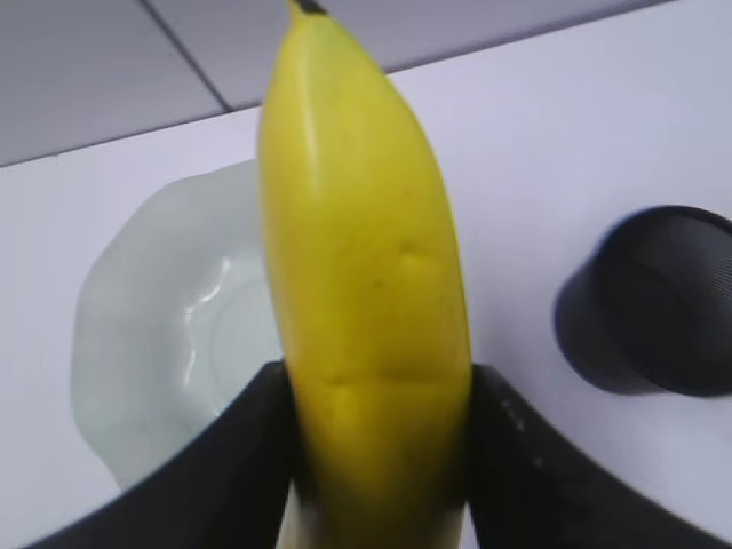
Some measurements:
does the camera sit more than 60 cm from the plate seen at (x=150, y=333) no
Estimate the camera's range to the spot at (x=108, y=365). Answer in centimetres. 33.5 cm
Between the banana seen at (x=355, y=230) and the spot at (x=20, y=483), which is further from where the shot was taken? the spot at (x=20, y=483)
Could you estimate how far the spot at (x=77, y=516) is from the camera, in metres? 0.351 m
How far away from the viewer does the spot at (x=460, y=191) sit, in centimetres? 37.4 cm
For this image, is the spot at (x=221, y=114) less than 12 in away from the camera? no
